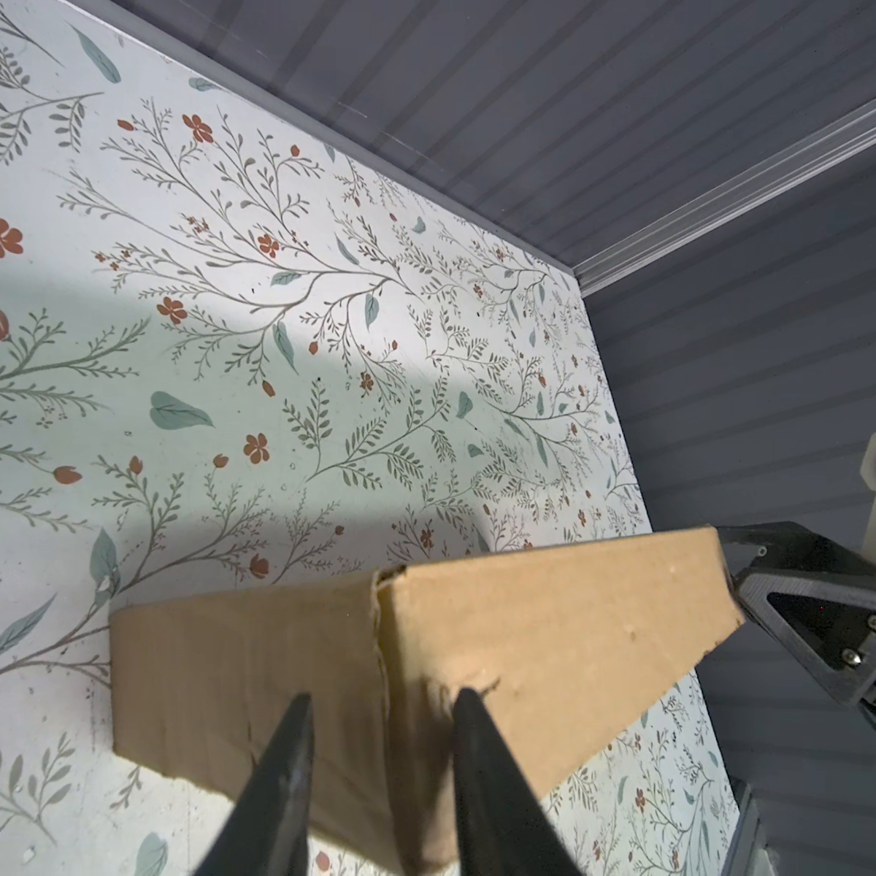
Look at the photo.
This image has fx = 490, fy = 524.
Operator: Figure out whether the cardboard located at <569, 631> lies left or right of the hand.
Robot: My answer: right.
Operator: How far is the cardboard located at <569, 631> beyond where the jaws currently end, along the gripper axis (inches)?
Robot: Around 1.5 inches to go.
